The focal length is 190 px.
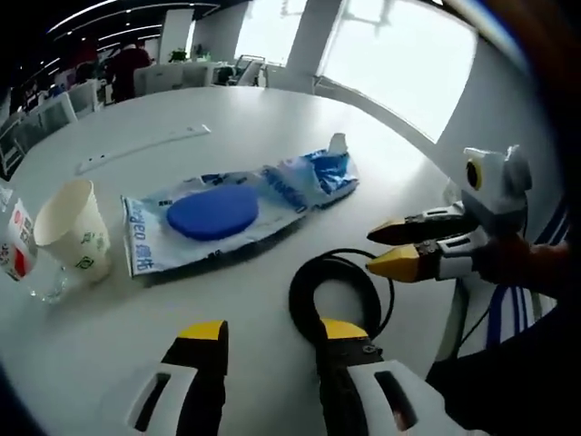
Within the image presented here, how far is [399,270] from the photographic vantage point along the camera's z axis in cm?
12.5

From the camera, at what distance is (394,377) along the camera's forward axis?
4.8 centimetres

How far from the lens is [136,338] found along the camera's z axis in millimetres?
117

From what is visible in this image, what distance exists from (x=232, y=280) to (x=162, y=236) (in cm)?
9.1

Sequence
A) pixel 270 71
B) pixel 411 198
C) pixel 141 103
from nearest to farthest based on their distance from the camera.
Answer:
pixel 411 198
pixel 141 103
pixel 270 71

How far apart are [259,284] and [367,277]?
12.4cm

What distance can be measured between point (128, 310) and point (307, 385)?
0.179 m

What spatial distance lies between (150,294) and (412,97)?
2388mm

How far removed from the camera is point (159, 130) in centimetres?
33.6

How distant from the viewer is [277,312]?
0.167 meters

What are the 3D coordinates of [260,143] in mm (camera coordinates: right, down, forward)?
(-41, -172, 350)

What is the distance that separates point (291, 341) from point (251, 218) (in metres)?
0.133

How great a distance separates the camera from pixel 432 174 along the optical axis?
1.966 feet

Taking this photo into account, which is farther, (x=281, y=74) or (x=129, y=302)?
(x=281, y=74)

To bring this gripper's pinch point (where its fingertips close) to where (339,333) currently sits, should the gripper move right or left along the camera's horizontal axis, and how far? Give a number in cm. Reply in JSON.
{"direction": "right", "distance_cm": 3.4}

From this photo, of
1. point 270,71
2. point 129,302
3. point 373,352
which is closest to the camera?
point 373,352

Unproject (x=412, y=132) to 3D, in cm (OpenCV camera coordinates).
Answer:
(137.7, -102.9, 146.4)

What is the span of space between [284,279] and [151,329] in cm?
14.1

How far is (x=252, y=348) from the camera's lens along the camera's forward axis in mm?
142

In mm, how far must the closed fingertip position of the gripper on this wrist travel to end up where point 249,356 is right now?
62

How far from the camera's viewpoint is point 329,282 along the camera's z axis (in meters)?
0.196

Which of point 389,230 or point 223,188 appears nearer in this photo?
point 389,230

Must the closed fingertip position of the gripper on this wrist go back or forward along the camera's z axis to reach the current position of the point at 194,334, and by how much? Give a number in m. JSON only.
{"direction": "back", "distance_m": 0.045}

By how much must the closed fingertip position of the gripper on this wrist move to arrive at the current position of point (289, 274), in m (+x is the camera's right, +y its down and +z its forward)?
(0.011, -0.005, 0.069)

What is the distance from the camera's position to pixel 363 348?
0.073m

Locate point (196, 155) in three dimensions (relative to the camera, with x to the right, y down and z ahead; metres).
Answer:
(-0.144, -0.128, 0.289)
